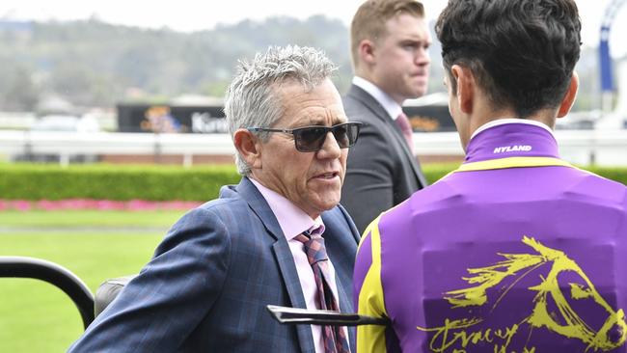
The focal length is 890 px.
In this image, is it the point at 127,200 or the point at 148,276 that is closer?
the point at 148,276

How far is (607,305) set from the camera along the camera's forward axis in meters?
1.40

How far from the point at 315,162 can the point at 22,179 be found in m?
14.6

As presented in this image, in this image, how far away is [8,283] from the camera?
8.74 m

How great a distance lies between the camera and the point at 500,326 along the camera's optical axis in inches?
55.4

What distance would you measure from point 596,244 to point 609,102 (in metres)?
32.5

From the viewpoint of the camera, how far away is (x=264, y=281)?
192 centimetres

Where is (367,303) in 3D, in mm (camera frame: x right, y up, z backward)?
(90, -213, -1502)

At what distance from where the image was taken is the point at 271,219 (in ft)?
6.70

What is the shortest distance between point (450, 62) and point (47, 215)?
44.3 ft

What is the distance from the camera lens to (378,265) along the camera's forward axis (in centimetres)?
147

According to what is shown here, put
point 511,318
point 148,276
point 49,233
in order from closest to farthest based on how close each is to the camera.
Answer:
point 511,318 < point 148,276 < point 49,233

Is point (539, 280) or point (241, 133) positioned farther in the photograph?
point (241, 133)

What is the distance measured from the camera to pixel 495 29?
149 centimetres

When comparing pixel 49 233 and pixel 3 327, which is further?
pixel 49 233

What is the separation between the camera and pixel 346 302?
210 cm

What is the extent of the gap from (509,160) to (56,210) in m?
14.5

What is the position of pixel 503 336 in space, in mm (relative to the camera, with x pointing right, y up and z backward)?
(299, -252, -1408)

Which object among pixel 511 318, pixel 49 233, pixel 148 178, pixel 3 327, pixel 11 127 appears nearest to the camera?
pixel 511 318

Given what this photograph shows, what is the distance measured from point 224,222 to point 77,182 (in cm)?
1451

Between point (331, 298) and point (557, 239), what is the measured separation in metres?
0.74

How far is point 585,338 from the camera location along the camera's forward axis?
1.39m

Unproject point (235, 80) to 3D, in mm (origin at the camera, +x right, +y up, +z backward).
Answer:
(-187, 231, -2150)
